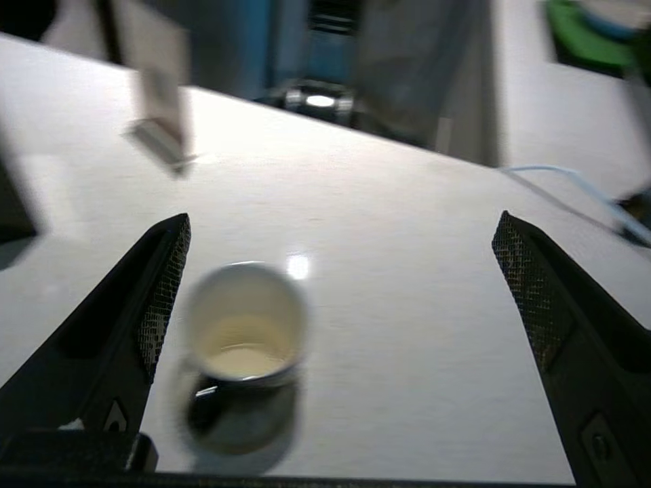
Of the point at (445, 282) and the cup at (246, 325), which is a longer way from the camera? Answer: The point at (445, 282).
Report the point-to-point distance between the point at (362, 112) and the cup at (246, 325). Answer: Approximately 1513 mm.
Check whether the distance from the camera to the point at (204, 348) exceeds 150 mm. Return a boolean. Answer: True
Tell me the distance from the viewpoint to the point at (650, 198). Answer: Approximately 556 mm.
